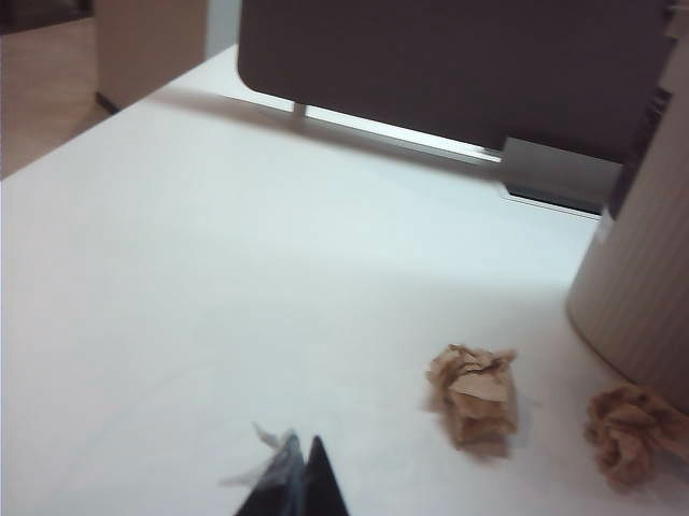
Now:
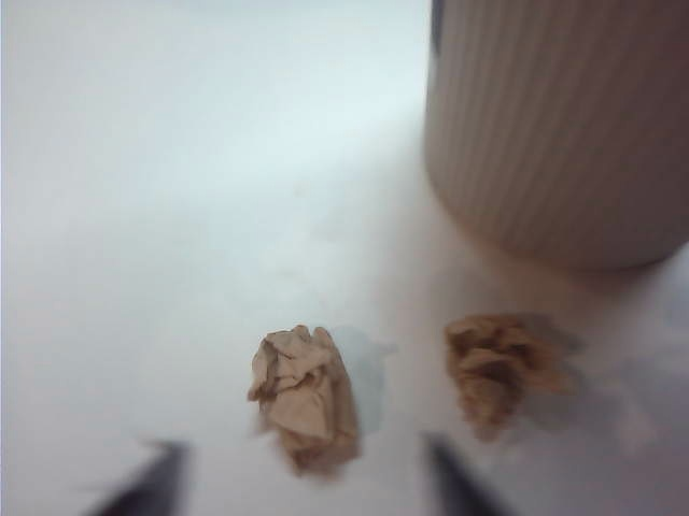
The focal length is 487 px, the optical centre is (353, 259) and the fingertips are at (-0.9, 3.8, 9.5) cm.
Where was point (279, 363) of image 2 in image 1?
[463, 357]
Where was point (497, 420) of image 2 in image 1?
[629, 483]
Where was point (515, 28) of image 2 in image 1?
out of view
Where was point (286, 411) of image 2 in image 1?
[468, 385]
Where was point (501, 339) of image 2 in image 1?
[645, 402]
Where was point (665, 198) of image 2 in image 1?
out of view
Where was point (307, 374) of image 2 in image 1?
[494, 361]
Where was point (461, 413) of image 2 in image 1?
[597, 467]
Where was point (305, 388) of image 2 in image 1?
[487, 374]
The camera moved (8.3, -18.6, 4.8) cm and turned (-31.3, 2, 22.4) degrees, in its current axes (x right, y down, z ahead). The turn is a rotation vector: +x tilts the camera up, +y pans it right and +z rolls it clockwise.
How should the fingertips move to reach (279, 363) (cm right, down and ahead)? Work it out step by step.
Same point in image 1: (463, 357)
Lens distortion: small
Corrected for the turn = (463, 357) rotated by (31.3, -2, -22.4) degrees = (428, 39)
Disparity in y = 39 - 363 = -324 px
Pixels from centre = 39 - 259 = -220 px
Depth = (focal length × move down - pixels from centre × move ahead) / disparity = (487 × (-18.6) - (-220) × 4.8) / (-324) = (-9058.2 - (-1056)) / (-324) = -8002.2 / (-324) = 24.7 cm
Right of the camera = (x - centre x) × depth / focal length = (279 - 353) × 24.7 / 487 = -3.8 cm
Down from the camera = (y - centre y) × depth / focal length = (363 - 259) × 24.7 / 487 = 5.3 cm
Offset = (right, down, depth) - fingertips = (-3.8, 5.3, 24.7) - (-0.9, 3.8, 9.5) = (-2.9, 1.5, 15.2) cm
Is that point where the fingertips would close? no
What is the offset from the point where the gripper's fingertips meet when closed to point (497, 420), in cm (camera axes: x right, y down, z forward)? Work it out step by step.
Same point in image 1: (629, 483)
Lens distortion: small
Corrected for the turn = (629, 483) rotated by (31.3, -2, -22.4) degrees = (609, 97)
Disparity in y = 97 - 420 = -323 px
Pixels from centre = 97 - 259 = -162 px
Depth = (focal length × move down - pixels from centre × move ahead) / disparity = (487 × (-18.6) - (-162) × 4.8) / (-323) = (-9058.2 - (-777.6)) / (-323) = -8280.6 / (-323) = 25.6 cm
Right of the camera = (x - centre x) × depth / focal length = (497 - 353) × 25.6 / 487 = 7.6 cm
Down from the camera = (y - centre y) × depth / focal length = (420 - 259) × 25.6 / 487 = 8.5 cm
Offset = (right, down, depth) - fingertips = (7.6, 8.5, 25.6) - (-0.9, 3.8, 9.5) = (8.5, 4.7, 16.1) cm
Is that point where the fingertips would close? no
